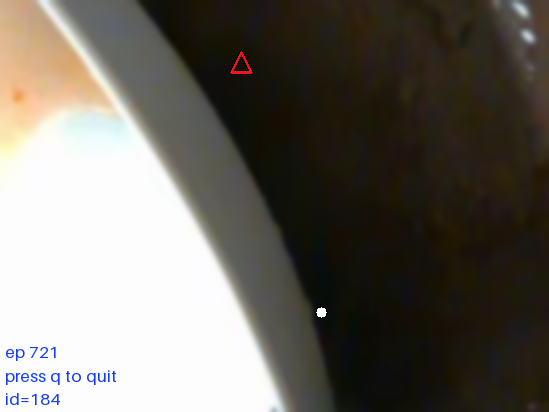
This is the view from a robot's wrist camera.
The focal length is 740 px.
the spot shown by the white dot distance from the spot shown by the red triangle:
0.035 m.
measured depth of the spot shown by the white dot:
0.101 m.
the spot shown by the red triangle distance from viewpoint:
0.094 m.
